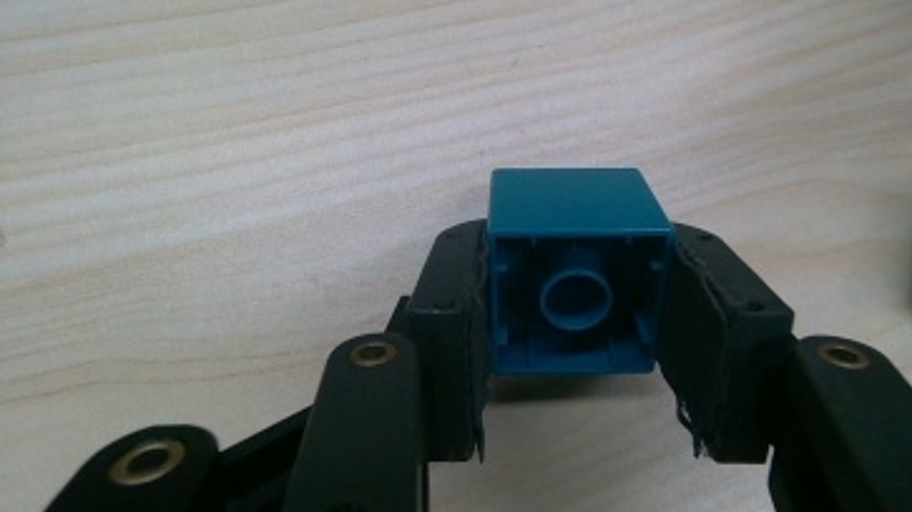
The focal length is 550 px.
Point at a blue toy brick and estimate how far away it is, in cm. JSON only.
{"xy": [581, 234], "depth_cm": 8.3}
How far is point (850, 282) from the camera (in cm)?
12.5
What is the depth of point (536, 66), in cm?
14.0
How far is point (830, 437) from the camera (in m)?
0.059
